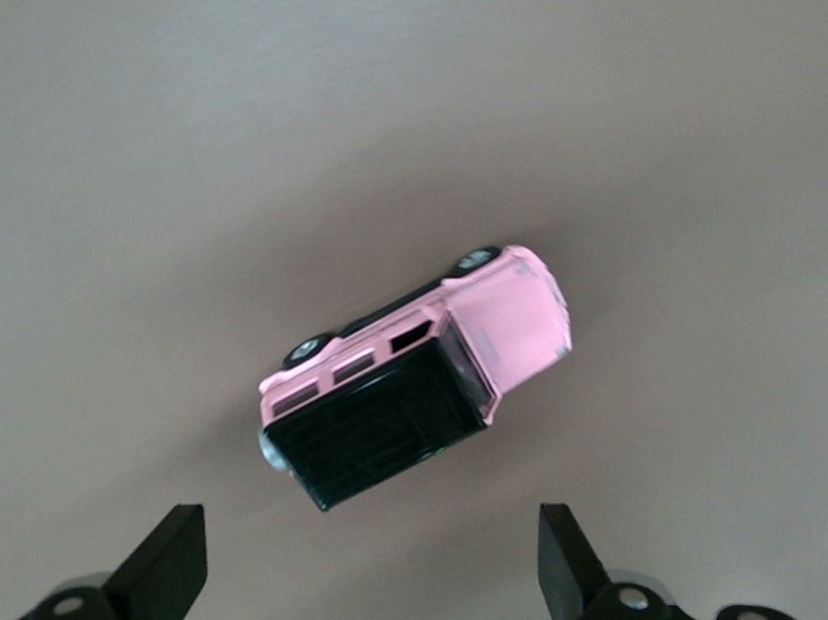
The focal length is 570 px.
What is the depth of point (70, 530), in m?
0.262
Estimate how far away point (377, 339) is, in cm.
21.4
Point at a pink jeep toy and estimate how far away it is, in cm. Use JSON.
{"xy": [367, 398], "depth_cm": 19.9}
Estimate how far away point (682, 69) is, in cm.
22.4
